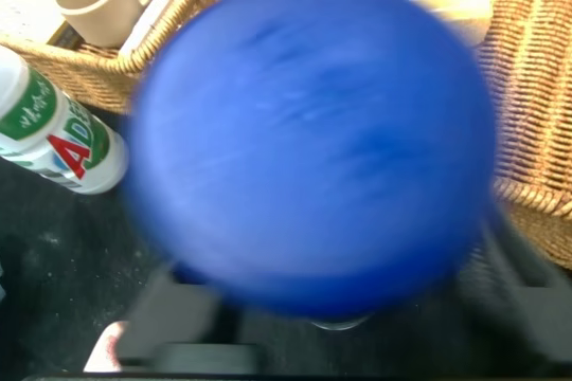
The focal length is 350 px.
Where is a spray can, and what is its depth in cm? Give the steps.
Location: (45, 133)
Edge pixels: (12, 161), (64, 94)
Span in the image = √((64 − 12)² + (161 − 94)²) = 85 px
Physical span ≈ 4.7 cm
Depth = focal length × physical span / span in the image = 350 × 4.7 / 85 = 19.4 cm
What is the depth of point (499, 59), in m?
0.23
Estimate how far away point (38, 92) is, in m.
0.18
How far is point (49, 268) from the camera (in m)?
0.23
